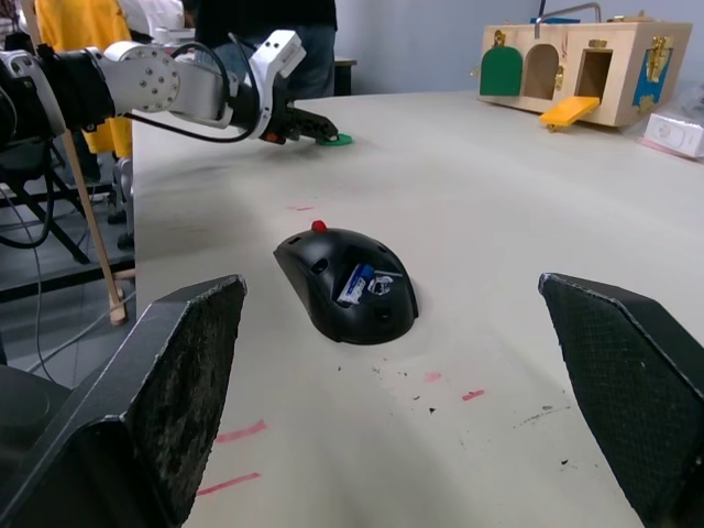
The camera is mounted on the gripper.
distance between the surface at (194, 114) and the battery near (354, 284) = 310 mm
est. distance the surface at (196, 384) to the surface at (380, 418) = 125 mm
nearest pick (the battery near (354, 284), the surface at (352, 396)) = The surface at (352, 396)
farther from viewpoint the surface at (194, 114) vs the surface at (672, 397) = The surface at (194, 114)
the surface at (573, 34) camera range = 653 mm
depth order the surface at (510, 449) vs the surface at (196, 384) - farther = The surface at (510, 449)
